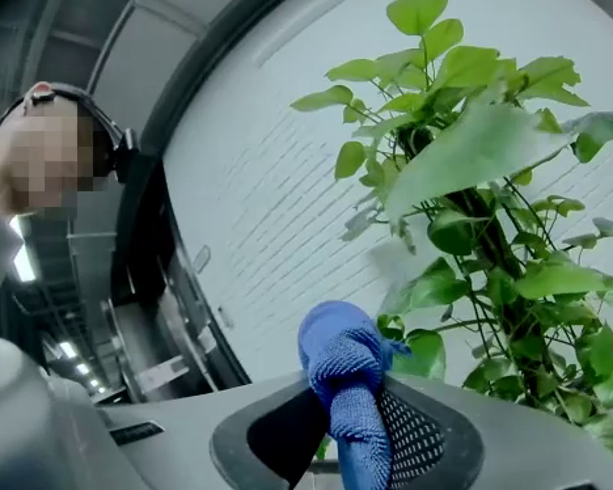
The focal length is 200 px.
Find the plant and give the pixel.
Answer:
(497, 222)

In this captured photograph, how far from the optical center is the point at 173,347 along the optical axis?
8.284ft

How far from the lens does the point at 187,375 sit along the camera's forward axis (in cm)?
239.9

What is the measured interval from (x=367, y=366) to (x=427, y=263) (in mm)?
790

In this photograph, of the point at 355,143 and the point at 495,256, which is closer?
the point at 495,256

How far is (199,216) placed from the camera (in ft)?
5.11

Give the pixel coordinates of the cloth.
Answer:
(351,395)

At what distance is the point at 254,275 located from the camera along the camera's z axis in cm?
123.7

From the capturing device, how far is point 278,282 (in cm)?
113.6

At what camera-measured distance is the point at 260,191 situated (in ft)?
3.90

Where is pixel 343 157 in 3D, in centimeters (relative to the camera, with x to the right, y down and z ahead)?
(10.0, -25.5, 55.4)

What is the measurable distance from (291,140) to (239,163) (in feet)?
1.38

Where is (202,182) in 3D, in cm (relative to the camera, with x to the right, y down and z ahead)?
(-82.7, -49.3, 153.4)

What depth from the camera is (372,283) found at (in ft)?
2.76

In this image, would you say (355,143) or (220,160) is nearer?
(355,143)

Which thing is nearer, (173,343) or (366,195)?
(366,195)

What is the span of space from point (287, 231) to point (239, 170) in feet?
1.87

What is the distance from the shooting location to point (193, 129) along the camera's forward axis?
65.34 inches

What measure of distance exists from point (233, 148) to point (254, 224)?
1.893 feet
